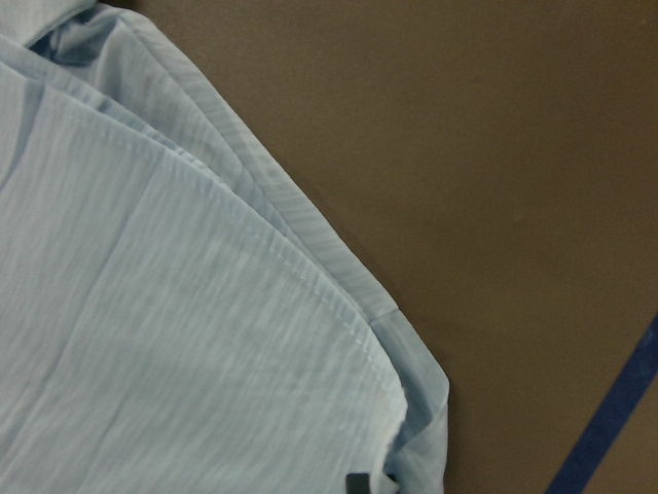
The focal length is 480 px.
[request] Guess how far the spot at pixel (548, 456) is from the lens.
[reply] About 16.2 centimetres.
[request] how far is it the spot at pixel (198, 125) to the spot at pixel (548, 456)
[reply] About 17.2 centimetres.
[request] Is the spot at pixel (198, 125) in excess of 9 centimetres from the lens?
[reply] Yep.
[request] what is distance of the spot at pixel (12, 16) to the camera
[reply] About 18.7 centimetres.
